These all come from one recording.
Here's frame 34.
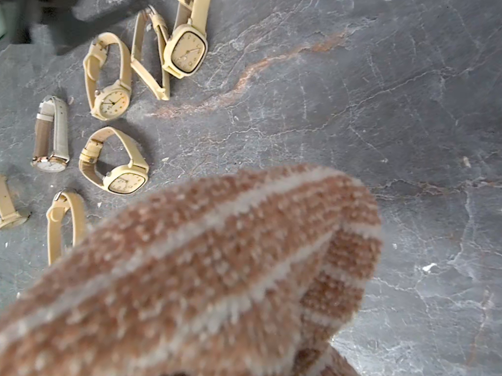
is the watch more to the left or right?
left
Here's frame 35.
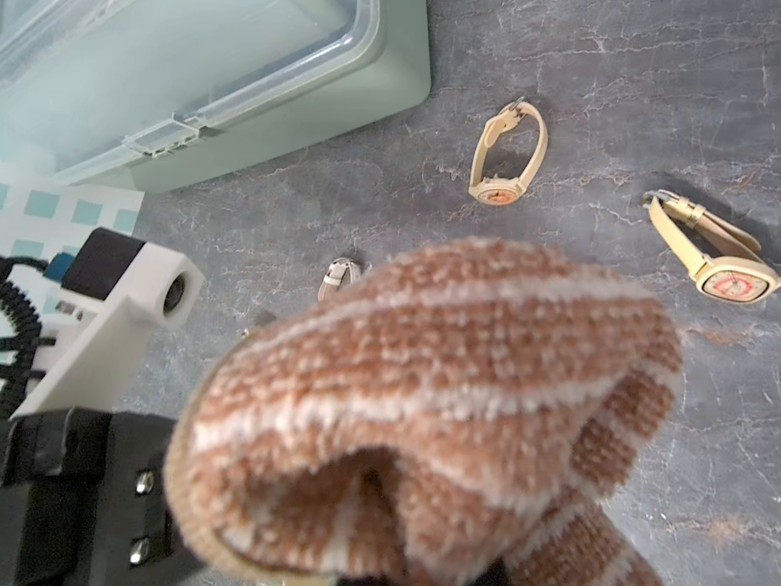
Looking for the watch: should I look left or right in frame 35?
right
